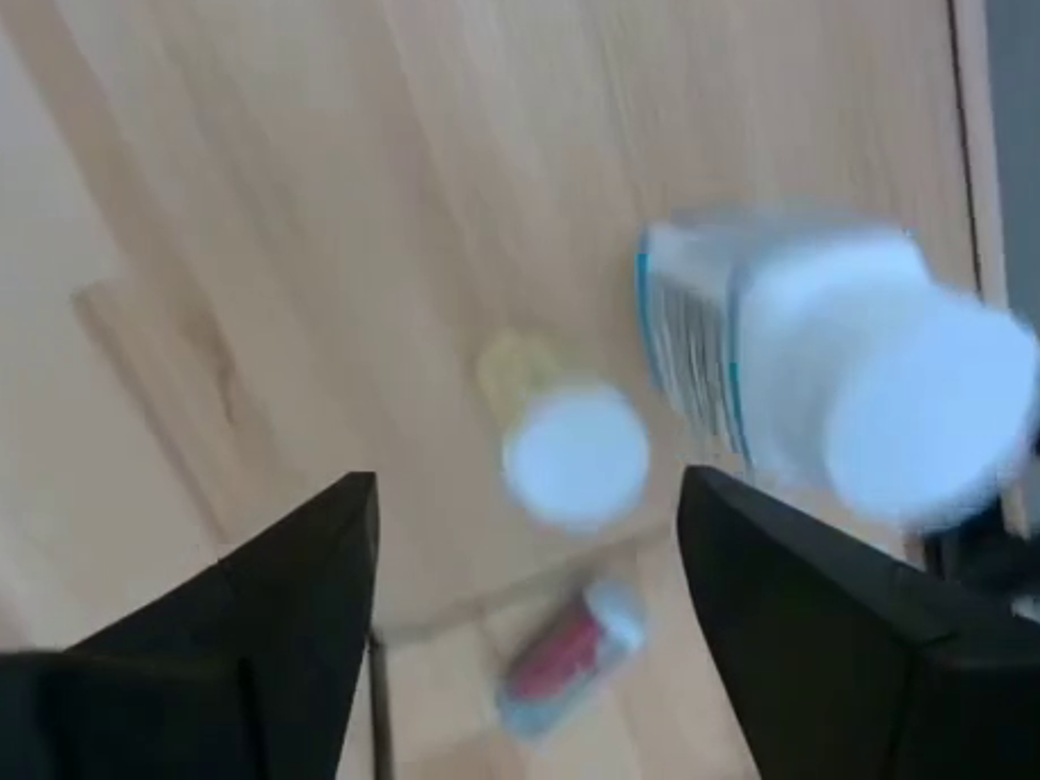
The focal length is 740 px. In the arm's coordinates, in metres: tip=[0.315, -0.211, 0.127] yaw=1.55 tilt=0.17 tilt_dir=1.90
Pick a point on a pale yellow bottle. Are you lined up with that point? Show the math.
Pale yellow bottle: pixel (576, 441)
Spot straight below the gripper: (450, 349)
Offset right in the picture ≈ 0.015 m
Offset up in the picture ≈ -0.001 m
Picture right, in the arm's axes = (cos(yaw), sin(yaw)) = (cos(1.55), sin(1.55)) = (0.021, 1.000)
Picture up, in the arm's axes = (-sin(yaw), cos(yaw)) = (-1.000, 0.021)
Move = offset right × picture right + offset up × picture up = 0.015 × (0.021, 1.000) + (-0.001) × (-1.000, 0.021) = (0.001, 0.015) m
Target = tip + move = (0.315, -0.211) + (0.001, 0.015) = (0.316, -0.196) m
Length of the move = √(0.001² + 0.015²) = 0.015 m
Lined up (within 0.02 m)? 0.015 < 0.02, so yes
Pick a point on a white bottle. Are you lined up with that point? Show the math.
White bottle: pixel (844, 368)
Spot straight below the gripper: (450, 349)
Offset right in the picture ≈ 0.051 m
Offset up in the picture ≈ 0.018 m (measured in the arm's xy plane; from this camera angle, the point appears below the landing spot)
Picture right, in the arm's axes = (cos(yaw), sin(yaw)) = (cos(1.55), sin(1.55)) = (0.021, 1.000)
Picture up, in the arm's axes = (-sin(yaw), cos(yaw)) = (-1.000, 0.021)
Move = offset right × picture right + offset up × picture up = 0.051 × (0.021, 1.000) + 0.018 × (-1.000, 0.021) = (-0.017, 0.051) m
Target = tip + move = (0.315, -0.211) + (-0.017, 0.051) = (0.298, -0.160) m
Length of the move = √((-0.017)² + 0.051²) = 0.054 m
Lined up (within 0.02 m)? 0.054 ≥ 0.02, so no
